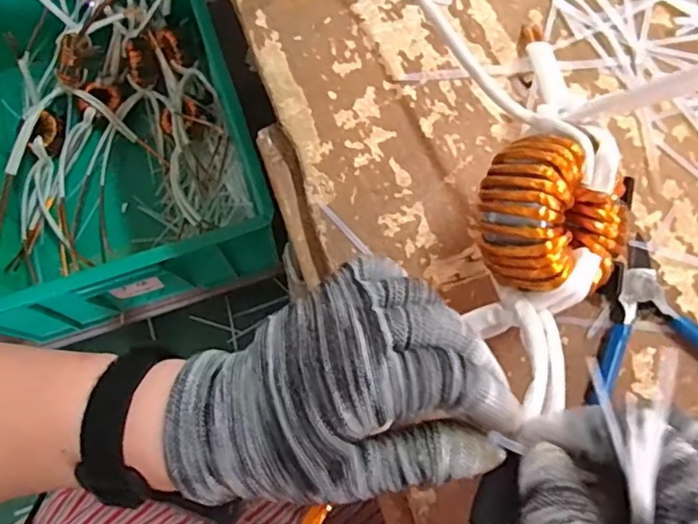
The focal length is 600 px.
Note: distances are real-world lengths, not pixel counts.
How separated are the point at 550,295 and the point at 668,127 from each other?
6.34 inches

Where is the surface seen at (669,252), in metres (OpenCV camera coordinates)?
(0.177, -0.007, 0.354)

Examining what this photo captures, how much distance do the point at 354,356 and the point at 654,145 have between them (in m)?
0.253

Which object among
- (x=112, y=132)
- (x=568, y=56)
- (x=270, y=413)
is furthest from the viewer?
(x=112, y=132)

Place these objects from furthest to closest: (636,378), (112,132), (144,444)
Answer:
(112,132), (636,378), (144,444)

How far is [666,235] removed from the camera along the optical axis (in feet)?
1.169

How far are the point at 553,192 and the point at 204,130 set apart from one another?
761 millimetres

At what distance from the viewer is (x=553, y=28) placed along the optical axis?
1.267 feet

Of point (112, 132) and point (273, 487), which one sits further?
point (112, 132)

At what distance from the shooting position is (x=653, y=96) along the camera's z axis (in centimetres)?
26.0

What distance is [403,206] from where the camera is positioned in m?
0.352

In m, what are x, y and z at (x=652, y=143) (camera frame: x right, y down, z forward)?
(0.178, -0.072, 0.369)

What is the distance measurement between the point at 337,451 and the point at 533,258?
0.409 ft

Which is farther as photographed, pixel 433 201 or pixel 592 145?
pixel 433 201

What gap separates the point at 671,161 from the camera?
1.203 ft

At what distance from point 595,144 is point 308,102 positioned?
16.6cm

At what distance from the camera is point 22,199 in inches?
35.15

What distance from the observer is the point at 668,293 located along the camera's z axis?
35.0 cm

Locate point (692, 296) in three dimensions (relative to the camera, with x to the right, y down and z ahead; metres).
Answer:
(0.185, 0.017, 0.349)

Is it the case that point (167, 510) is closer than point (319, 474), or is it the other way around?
point (319, 474)

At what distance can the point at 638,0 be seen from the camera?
1.280ft

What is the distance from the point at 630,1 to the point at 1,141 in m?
0.924

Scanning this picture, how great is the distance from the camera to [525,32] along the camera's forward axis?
0.384 meters
